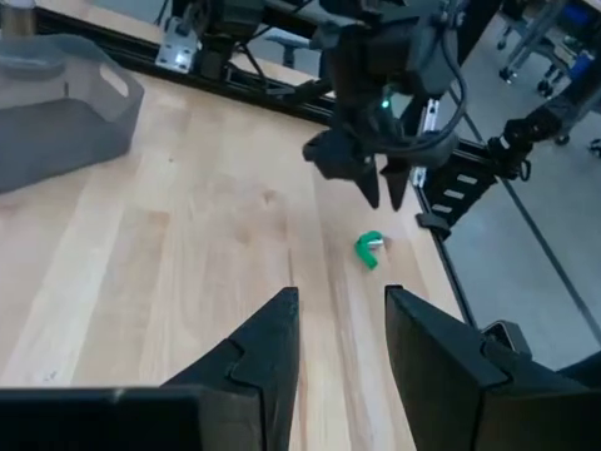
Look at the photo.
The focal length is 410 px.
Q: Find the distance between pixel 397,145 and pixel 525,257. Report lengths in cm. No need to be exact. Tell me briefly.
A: Just about 216cm.
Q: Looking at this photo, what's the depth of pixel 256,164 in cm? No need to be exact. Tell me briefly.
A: Roughly 56cm from the viewpoint.
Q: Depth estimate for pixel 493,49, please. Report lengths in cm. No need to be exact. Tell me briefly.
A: About 506cm.
